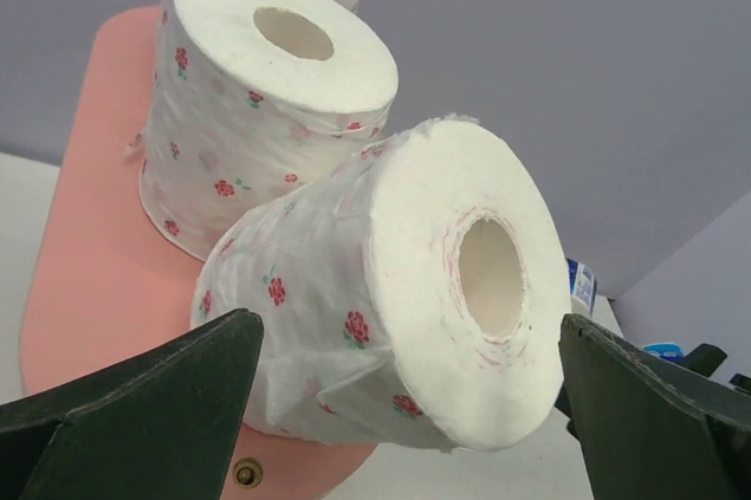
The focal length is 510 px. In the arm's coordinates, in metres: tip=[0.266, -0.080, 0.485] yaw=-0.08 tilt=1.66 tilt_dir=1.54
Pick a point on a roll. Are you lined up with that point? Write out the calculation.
Roll: at (395, 268)
Spot straight below the gripper: (407, 322)
Gap right in the picture ≈ -0.010 m
Gap up in the picture ≈ 0.005 m
Picture right, in the arm's axes = (cos(yaw), sin(yaw)) = (cos(-0.08), sin(-0.08)) = (0.997, -0.080)
Picture up, in the arm's axes = (-sin(yaw), cos(yaw)) = (0.080, 0.997)
Move = gap right × picture right + gap up × picture up = -0.010 × (0.997, -0.080) + 0.005 × (0.080, 0.997) = (-0.010, 0.006) m
Target = tip + move = (0.266, -0.080) + (-0.010, 0.006) = (0.256, -0.074) m
Distance to move = √((-0.010)² + 0.006²) = 0.012 m
Lined up (within 0.02 m)? 0.012 < 0.02, so yes
